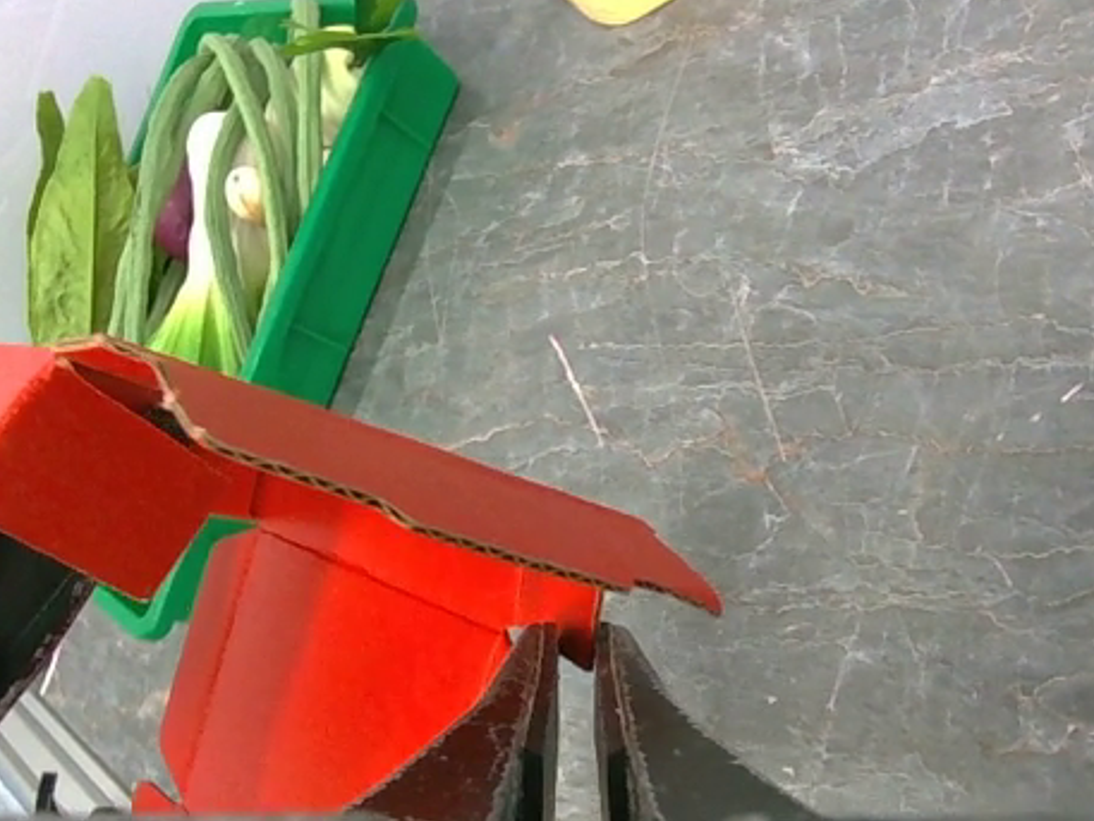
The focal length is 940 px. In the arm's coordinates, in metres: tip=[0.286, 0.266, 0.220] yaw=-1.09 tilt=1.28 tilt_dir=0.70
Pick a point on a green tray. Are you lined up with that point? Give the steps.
Green tray: at (377, 168)
Going straight down, the gripper lands at: (931, 749)
Error right in the picture ≈ -0.241 m
Error up in the picture ≈ 0.320 m
Picture right, in the arm's axes = (cos(yaw), sin(yaw)) = (cos(-1.09), sin(-1.09)) = (0.462, -0.887)
Picture up, in the arm's axes = (-sin(yaw), cos(yaw)) = (0.887, 0.462)
Move = error right × picture right + error up × picture up = -0.241 × (0.462, -0.887) + 0.320 × (0.887, 0.462) = (0.172, 0.362) m
Goal = tip + move = (0.286, 0.266) + (0.172, 0.362) = (0.458, 0.628) m
Distance to move = √(0.172² + 0.362²) = 0.401 m
Lined up (within 0.02 m)? 0.401 ≥ 0.02, so no
